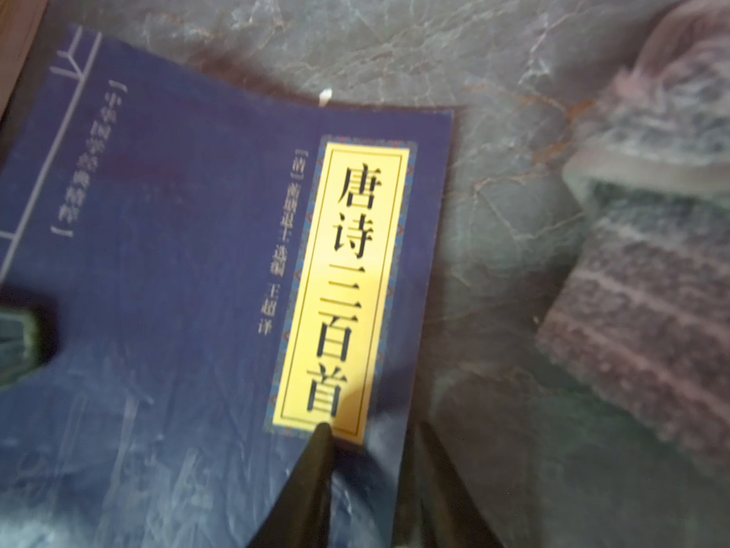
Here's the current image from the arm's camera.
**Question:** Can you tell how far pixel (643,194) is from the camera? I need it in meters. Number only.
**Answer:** 0.070

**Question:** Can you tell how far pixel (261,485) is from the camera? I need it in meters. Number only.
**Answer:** 0.103

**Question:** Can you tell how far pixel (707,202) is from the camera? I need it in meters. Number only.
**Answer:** 0.062

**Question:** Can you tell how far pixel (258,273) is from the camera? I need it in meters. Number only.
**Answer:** 0.111

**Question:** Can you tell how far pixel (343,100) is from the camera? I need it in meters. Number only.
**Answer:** 0.126

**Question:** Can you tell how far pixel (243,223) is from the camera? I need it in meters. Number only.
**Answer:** 0.113

